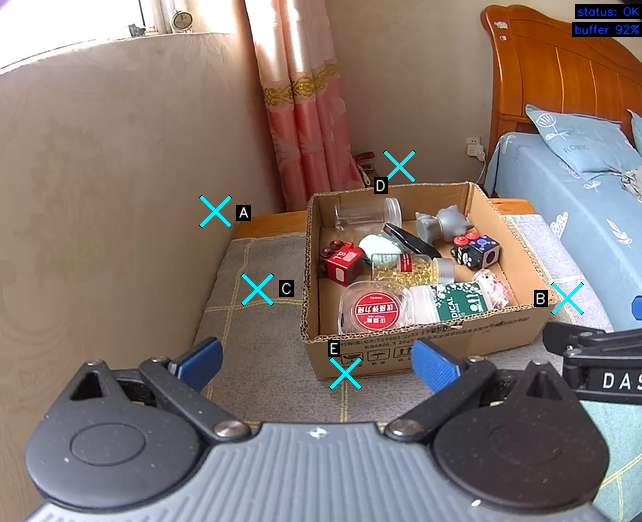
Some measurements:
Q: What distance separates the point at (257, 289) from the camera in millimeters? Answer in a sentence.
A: From the lens, the point at (257, 289) is about 397 mm away.
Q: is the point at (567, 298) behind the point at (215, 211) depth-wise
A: No.
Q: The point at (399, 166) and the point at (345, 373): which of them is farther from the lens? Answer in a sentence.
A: From the camera's viewpoint, the farther of the point at (399, 166) and the point at (345, 373) is the point at (399, 166).
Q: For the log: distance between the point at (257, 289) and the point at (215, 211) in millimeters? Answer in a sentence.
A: Between the point at (257, 289) and the point at (215, 211), the distance is 158 mm.
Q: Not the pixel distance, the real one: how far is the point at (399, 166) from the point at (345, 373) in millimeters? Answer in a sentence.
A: The 3D distance between the point at (399, 166) and the point at (345, 373) comes to 1347 mm.
